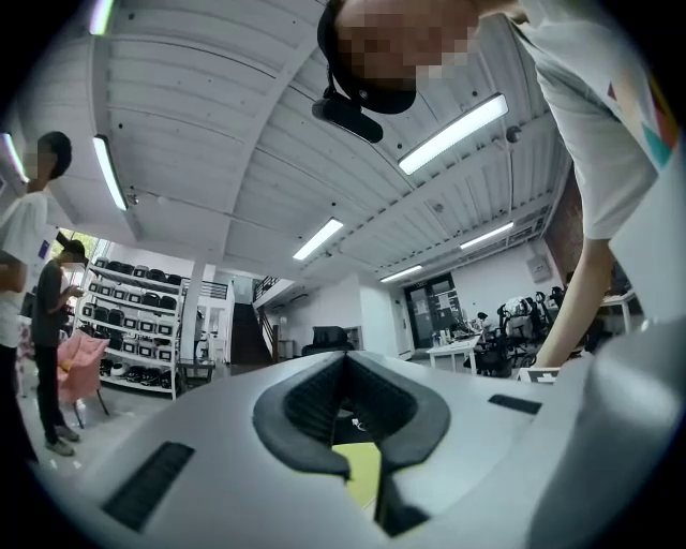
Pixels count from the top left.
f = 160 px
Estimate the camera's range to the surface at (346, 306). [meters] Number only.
4.21

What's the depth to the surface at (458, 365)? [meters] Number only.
2.89

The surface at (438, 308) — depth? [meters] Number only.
4.69

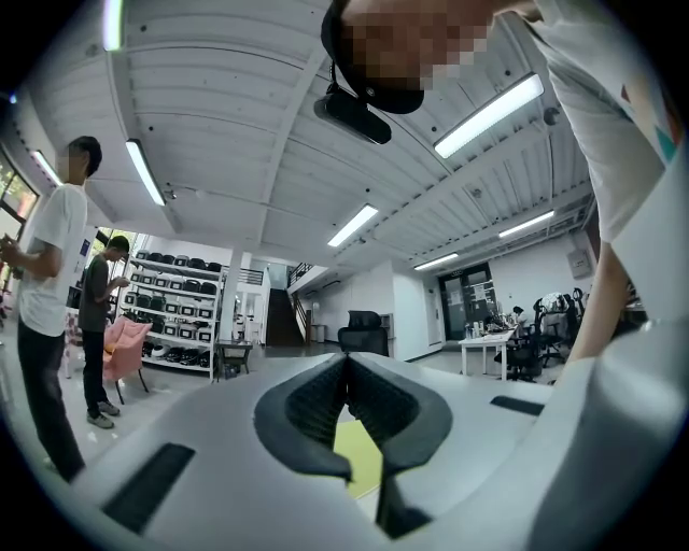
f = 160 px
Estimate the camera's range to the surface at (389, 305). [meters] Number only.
3.92

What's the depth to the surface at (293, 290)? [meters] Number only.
5.36

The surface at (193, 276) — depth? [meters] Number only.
2.43

